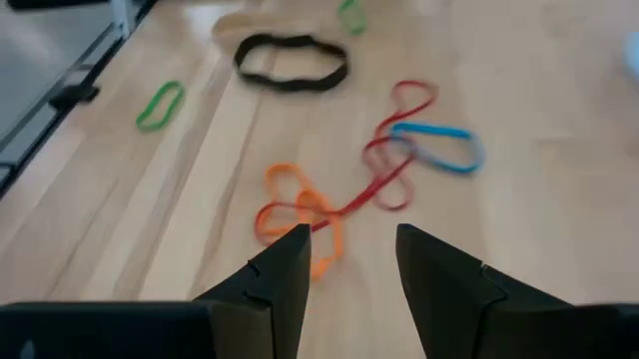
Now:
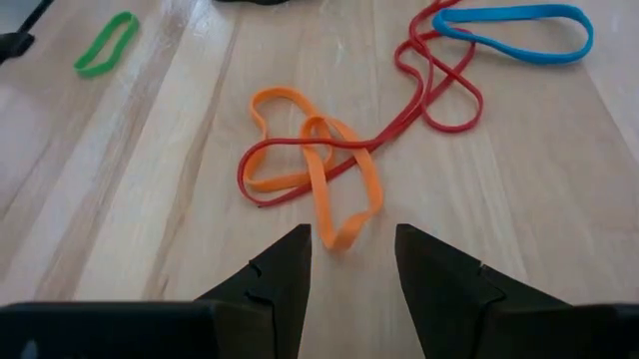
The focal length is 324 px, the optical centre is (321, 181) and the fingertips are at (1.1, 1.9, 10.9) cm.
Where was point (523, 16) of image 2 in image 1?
[446, 134]
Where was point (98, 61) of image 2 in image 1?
[153, 119]
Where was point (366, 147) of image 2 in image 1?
[337, 213]
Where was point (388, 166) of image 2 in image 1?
[349, 228]
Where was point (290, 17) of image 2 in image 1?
[298, 107]
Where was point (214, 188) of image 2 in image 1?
[237, 231]
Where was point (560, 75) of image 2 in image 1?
[462, 179]
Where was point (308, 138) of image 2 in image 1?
[301, 203]
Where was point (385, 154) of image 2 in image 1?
[348, 220]
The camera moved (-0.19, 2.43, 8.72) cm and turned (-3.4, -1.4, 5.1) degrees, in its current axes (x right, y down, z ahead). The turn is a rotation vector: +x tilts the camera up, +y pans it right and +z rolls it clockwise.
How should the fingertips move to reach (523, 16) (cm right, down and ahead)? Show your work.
Same point in image 1: (446, 134)
Lens distortion: small
Corrected for the turn = (446, 134) rotated by (3.4, 1.4, -5.1) degrees = (451, 102)
Shift in y = 102 − 16 = 86 px
Pixels from centre = 102 − 181 = -79 px
Depth = (focal length × move down − pixels from centre × move ahead) ÷ shift = (324 × 2.43 − (-79) × 8.72) ÷ 86 = (787.32 − (-688.88)) ÷ 86 = 1476.2 ÷ 86 = 17.2 cm
Right of the camera ≈ 10.9 cm
Down from the camera ≈ -8.9 cm
From the fingertips = (right, down, depth) − fingertips = (10.9, -8.9, 17.2) − (1.1, 1.9, 10.9) = (9.8, -10.8, 6.3) cm
Is that point where the fingertips would close? no
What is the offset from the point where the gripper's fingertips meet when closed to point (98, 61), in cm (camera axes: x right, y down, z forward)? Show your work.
Same point in image 1: (153, 119)
Lens distortion: small
Corrected for the turn = (153, 119) rotated by (3.4, 1.4, -5.1) degrees = (155, 115)
Shift in x = 155 − 98 = 57 px
Pixels from centre = 155 − 321 = -166 px
Depth = (focal length × move right − pixels from centre × move ahead) ÷ shift = (324 × (-0.19) − (-166) × 8.72) ÷ 57 = (-61.56 − (-1447.52)) ÷ 57 = 1385.96 ÷ 57 = 24.3 cm
Right of the camera ≈ -17.0 cm
Down from the camera ≈ -9.2 cm
From the fingertips = (right, down, depth) − fingertips = (-17.0, -9.2, 24.3) − (1.1, 1.9, 10.9) = (-18.1, -11.1, 13.4) cm
Is that point where the fingertips would close? no
